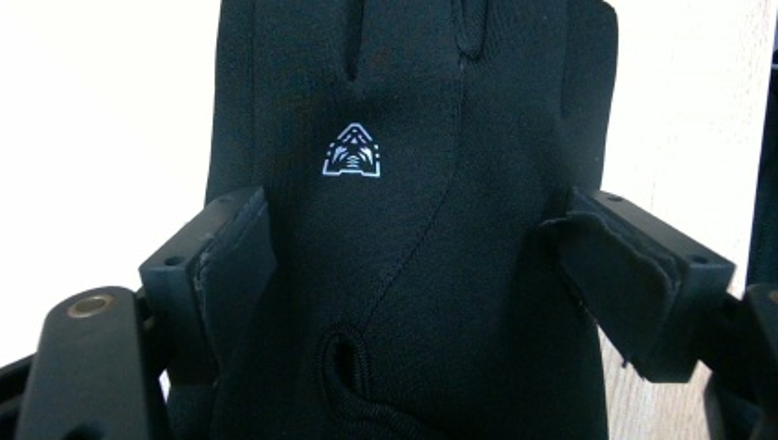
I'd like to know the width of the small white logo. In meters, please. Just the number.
0.013
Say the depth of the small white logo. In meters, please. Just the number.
0.097
